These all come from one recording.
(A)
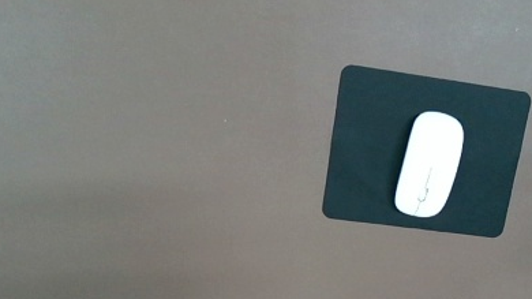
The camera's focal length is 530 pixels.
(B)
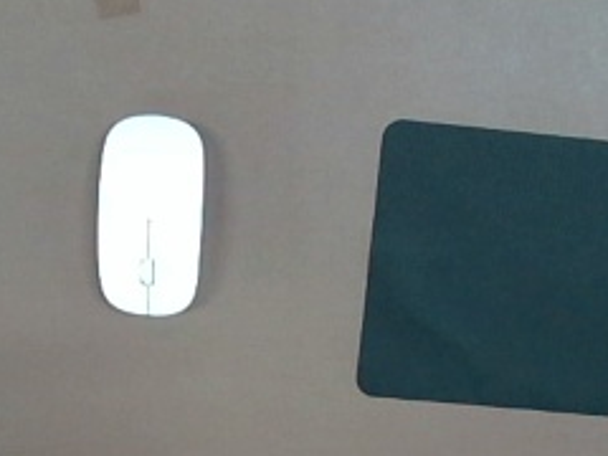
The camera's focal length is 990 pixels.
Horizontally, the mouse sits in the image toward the left.
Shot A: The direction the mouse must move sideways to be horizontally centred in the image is left.
